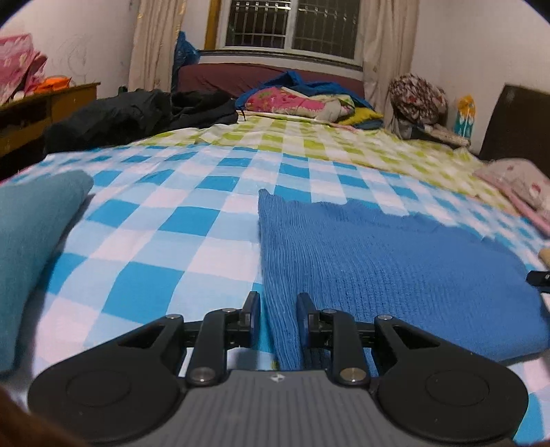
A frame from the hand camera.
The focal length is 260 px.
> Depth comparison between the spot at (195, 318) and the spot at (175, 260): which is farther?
spot at (175, 260)
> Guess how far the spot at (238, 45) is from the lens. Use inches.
74.4
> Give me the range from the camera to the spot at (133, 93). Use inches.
22.6
